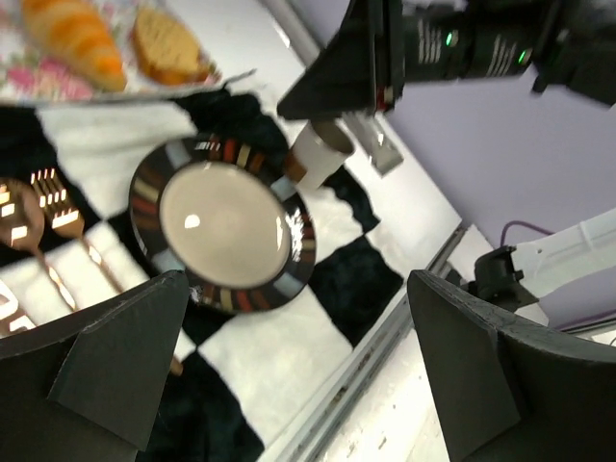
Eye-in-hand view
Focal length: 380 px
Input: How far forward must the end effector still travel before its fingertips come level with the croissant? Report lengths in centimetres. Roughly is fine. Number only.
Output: 34
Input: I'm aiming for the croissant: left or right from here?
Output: left
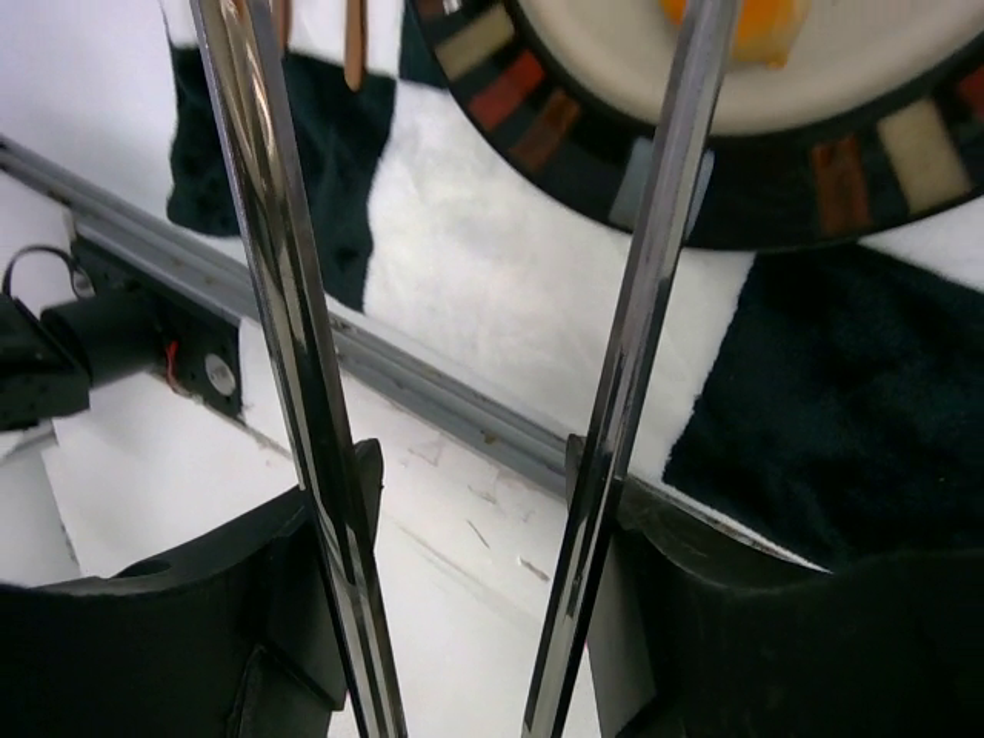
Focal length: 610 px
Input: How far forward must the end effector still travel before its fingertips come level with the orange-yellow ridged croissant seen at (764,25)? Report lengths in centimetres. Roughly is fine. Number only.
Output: 8
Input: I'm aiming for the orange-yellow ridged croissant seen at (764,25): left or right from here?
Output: right
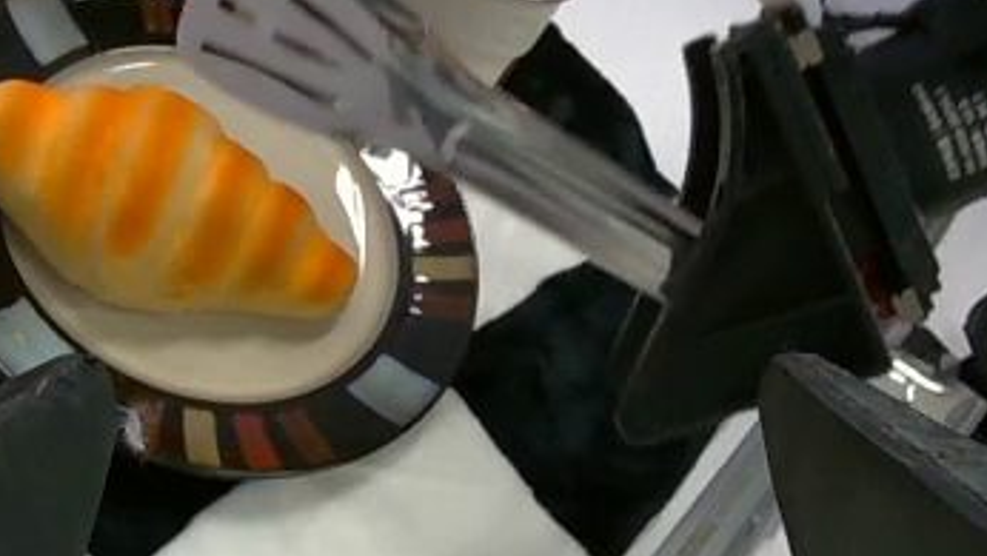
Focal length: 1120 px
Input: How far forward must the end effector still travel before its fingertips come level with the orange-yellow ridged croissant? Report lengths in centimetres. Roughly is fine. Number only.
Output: 17
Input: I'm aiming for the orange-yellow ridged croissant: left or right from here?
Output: left
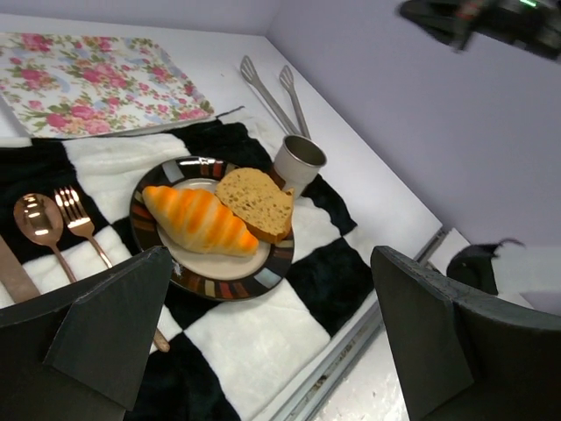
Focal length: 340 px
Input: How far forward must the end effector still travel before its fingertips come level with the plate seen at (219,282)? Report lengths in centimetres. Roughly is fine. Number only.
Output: 11
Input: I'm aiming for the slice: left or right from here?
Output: left
